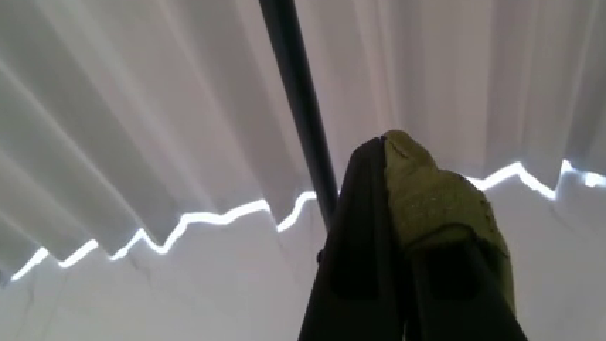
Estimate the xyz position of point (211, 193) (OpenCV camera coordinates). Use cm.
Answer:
(-27.1, 6.9, 143.9)

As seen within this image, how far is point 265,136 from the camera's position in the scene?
1249mm

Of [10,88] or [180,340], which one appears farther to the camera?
[180,340]

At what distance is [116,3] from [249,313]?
2.715ft

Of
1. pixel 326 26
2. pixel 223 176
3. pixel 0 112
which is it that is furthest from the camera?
pixel 223 176

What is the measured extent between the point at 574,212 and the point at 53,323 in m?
1.531

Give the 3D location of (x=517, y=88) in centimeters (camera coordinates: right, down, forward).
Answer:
(55.0, -21.0, 112.2)

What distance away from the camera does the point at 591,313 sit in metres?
1.050

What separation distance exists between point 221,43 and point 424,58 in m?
0.467

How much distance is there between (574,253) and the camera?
1.154m

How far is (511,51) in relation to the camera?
1036mm

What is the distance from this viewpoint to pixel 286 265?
4.409 ft

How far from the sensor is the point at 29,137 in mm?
1212

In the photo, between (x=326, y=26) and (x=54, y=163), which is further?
(x=54, y=163)

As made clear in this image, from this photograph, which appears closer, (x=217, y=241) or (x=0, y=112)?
(x=0, y=112)

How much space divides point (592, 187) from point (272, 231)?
0.960 metres

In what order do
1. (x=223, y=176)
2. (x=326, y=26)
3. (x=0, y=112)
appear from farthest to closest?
(x=223, y=176)
(x=0, y=112)
(x=326, y=26)

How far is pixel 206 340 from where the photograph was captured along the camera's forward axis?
4.130ft

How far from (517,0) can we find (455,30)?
14.2 cm

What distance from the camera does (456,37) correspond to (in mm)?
1016

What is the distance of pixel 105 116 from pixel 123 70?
0.171 m

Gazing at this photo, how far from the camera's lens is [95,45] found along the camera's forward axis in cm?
105.9

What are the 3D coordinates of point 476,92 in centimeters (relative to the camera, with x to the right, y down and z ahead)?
(44.1, -19.7, 112.3)
